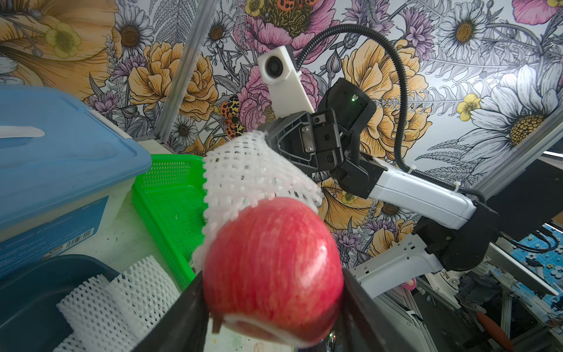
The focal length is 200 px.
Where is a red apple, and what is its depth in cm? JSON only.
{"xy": [274, 280], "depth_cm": 7.1}
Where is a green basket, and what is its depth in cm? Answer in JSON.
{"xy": [169, 193], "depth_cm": 57.7}
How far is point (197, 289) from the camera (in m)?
0.08
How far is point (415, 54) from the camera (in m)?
0.57
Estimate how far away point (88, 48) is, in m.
0.45
